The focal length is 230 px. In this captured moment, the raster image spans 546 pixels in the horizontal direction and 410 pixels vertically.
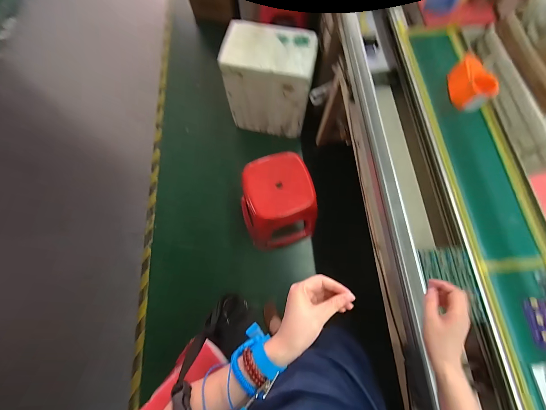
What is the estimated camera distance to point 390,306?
665 mm

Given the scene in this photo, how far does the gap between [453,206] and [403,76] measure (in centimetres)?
49.3

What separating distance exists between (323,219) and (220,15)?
176.9 centimetres

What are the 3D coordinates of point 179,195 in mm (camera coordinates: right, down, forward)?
(-569, -56, 1422)

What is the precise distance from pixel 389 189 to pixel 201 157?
1115mm

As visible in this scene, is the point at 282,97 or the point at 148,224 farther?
the point at 148,224

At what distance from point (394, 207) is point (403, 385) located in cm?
47.1

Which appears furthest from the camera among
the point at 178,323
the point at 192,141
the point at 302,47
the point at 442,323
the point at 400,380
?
the point at 192,141

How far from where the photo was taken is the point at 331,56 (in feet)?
3.62

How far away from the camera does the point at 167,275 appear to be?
52.00 inches

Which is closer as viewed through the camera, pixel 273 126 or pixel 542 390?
pixel 542 390

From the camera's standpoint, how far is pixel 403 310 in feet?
1.92

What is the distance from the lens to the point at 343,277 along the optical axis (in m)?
1.40

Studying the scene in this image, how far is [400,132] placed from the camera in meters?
0.83

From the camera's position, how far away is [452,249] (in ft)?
1.98

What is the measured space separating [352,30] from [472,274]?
0.83 meters

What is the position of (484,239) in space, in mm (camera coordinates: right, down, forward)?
(553, 90, 611)

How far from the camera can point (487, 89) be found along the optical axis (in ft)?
2.20

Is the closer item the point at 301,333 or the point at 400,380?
the point at 301,333

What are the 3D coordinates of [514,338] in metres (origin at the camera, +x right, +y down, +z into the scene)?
(0.544, 0.302, 0.527)

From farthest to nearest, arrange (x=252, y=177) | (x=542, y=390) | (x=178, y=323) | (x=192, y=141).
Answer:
1. (x=192, y=141)
2. (x=178, y=323)
3. (x=252, y=177)
4. (x=542, y=390)

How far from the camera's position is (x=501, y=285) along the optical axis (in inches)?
22.23

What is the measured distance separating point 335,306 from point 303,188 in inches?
26.06
